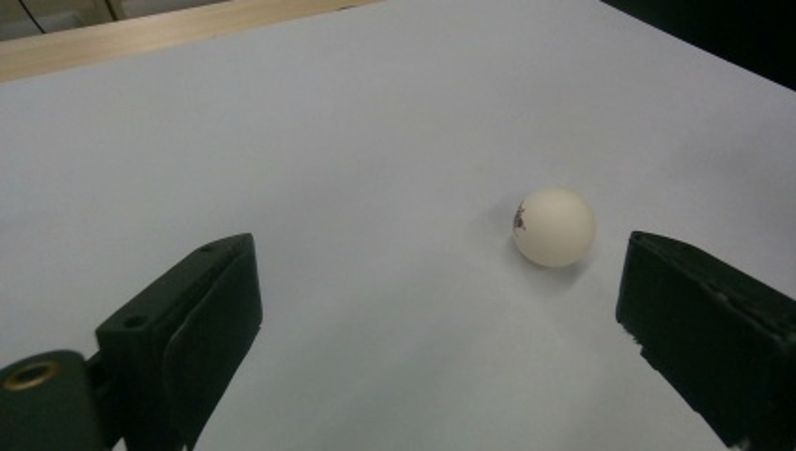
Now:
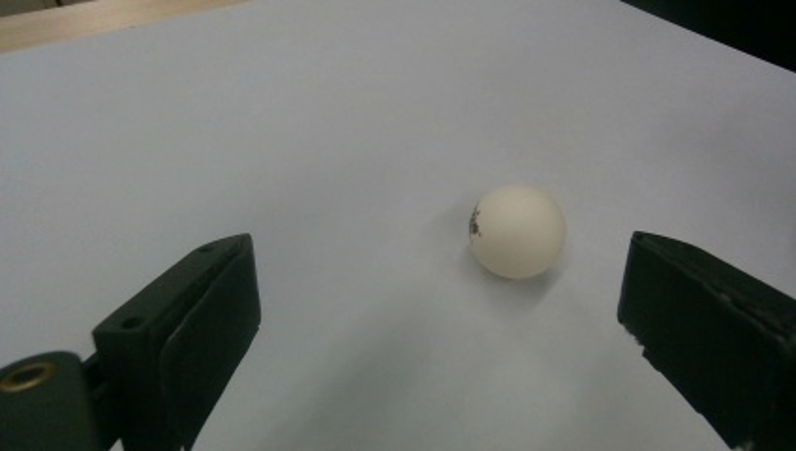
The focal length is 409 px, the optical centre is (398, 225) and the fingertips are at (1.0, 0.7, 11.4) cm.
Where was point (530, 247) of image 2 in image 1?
[564, 240]
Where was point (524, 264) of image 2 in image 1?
[560, 254]
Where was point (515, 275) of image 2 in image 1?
[552, 264]
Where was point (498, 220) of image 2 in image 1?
[540, 217]
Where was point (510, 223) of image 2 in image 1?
[549, 219]
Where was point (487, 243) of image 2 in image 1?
[529, 236]
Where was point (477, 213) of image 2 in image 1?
[522, 210]
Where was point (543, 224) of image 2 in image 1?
[576, 222]
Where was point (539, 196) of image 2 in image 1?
[573, 198]
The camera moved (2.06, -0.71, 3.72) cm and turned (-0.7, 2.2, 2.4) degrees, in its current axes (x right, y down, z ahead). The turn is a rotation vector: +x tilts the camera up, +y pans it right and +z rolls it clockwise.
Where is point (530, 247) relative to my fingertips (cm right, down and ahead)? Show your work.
Same point in image 1: (564, 240)
Lens distortion: small
Corrected for the turn = (564, 240) rotated by (0.7, -2.2, -2.4) degrees = (546, 228)
Shift in y = 228 - 247 = -19 px
Pixels from centre = 228 - 225 = 3 px
Depth = (focal length * move down - pixels from centre * move ahead) / shift = (409 * (-0.71) - 3 * 3.72) / (-19) = (-290.39 - 11.16) / (-19) = -301.55 / (-19) = 15.9 cm
Right of the camera = (x - centre x) * depth / focal length = (530 - 398) * 15.9 / 409 = 5.1 cm
Down from the camera = (y - centre y) * depth / focal length = (247 - 225) * 15.9 / 409 = 0.9 cm
From the fingertips = (right, down, depth) - fingertips = (5.1, 0.9, 15.9) - (1.0, 0.7, 11.4) = (4.1, 0.2, 4.5) cm
Is that point where the fingertips would close? no
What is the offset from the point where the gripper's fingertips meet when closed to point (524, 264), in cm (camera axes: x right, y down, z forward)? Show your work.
Same point in image 1: (560, 254)
Lens distortion: small
Corrected for the turn = (560, 254) rotated by (0.7, -2.2, -2.4) degrees = (543, 242)
Shift in y = 242 - 264 = -22 px
Pixels from centre = 242 - 225 = 17 px
Depth = (focal length * move down - pixels from centre * move ahead) / shift = (409 * (-0.71) - 17 * 3.72) / (-22) = (-290.39 - 63.24) / (-22) = -353.63 / (-22) = 16.1 cm
Right of the camera = (x - centre x) * depth / focal length = (524 - 398) * 16.1 / 409 = 5.0 cm
Down from the camera = (y - centre y) * depth / focal length = (264 - 225) * 16.1 / 409 = 1.5 cm
From the fingertips = (right, down, depth) - fingertips = (5.0, 1.5, 16.1) - (1.0, 0.7, 11.4) = (4.0, 0.8, 4.7) cm
Is that point where the fingertips would close? no
